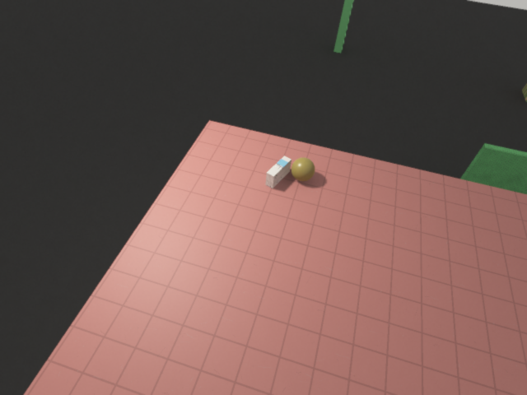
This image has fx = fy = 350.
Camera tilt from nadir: 41°
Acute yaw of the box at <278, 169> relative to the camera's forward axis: 32°
